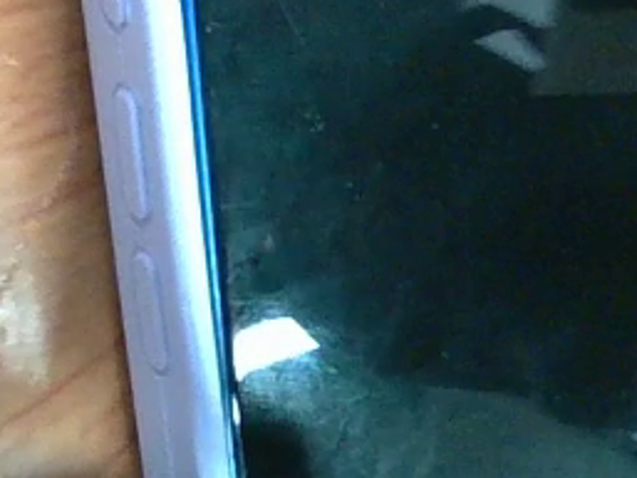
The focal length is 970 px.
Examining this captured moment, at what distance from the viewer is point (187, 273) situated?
8.0cm

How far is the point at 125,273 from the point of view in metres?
0.086

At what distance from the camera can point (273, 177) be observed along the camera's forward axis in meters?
0.082

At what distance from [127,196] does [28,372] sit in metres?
0.018

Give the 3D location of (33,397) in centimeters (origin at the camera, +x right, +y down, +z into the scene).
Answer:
(-2.5, 1.4, 8.5)

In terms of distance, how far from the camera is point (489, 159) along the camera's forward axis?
9.9cm

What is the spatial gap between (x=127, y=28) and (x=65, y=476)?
1.62 inches

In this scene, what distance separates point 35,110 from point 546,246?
0.057 m

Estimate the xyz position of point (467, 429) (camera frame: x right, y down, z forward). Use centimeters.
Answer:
(1.6, 2.1, 10.5)

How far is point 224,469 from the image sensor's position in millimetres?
86

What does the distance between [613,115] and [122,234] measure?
5.9cm

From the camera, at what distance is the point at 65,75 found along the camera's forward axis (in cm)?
8.2

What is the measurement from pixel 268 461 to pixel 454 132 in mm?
36

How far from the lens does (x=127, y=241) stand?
0.276ft

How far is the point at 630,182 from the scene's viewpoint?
115mm

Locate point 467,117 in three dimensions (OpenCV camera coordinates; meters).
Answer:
(0.015, -0.012, 0.095)

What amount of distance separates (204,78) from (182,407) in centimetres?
2.9

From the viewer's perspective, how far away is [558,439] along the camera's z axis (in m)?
0.117
